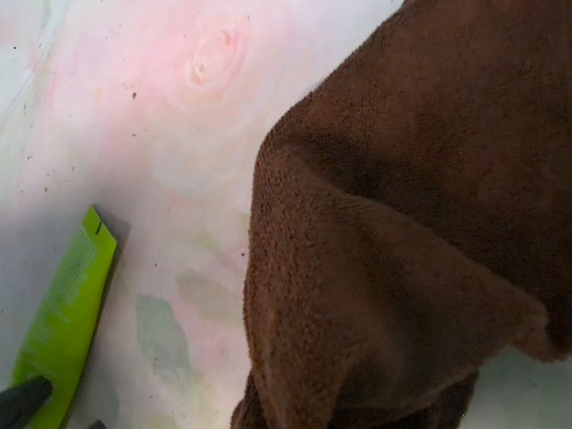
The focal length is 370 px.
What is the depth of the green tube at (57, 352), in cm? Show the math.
True size ≈ 3.4 cm
Edge pixels: (23, 341), (85, 362)
Apparent size = sqrt((85 - 23)^2 + (362 - 341)^2) = 65 px
Depth = focal length * true size / apparent size = 370 * 3.4 / 65 = 19.4 cm
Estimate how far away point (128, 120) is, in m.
0.211
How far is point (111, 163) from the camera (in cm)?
21.7
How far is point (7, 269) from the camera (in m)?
0.268
